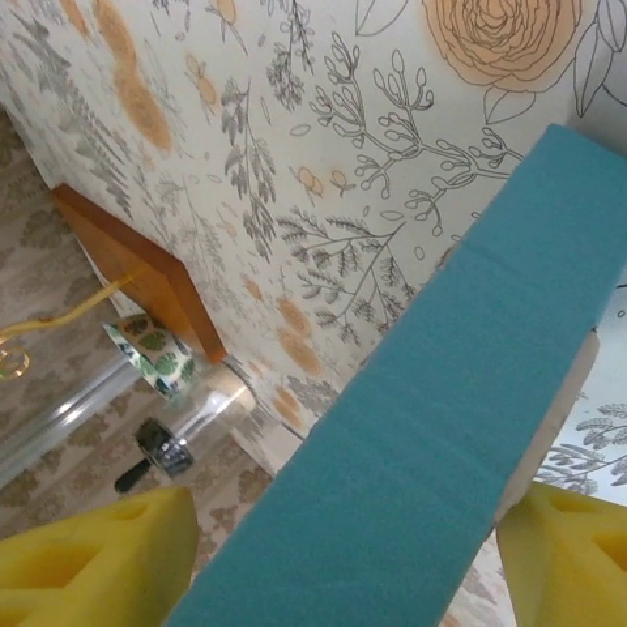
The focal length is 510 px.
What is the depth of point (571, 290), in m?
0.086
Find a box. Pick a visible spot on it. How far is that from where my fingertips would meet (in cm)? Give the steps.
Where the fingertips would meet: at (347, 507), depth ≈ 9.3 cm
Box: at (469, 405), depth ≈ 7.7 cm
Forward = object depth − fingertip depth = 7.7 − 9.3 = -1.6 cm
Right of the fingertips ≈ 1.8 cm
Down from the fingertips ≈ -2.2 cm
Total distance = √(forward² + right² + down²) = √((-1.6)² + 1.8² + (-2.2)²) = 3.3 cm
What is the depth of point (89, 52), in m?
0.275
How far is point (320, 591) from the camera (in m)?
0.065
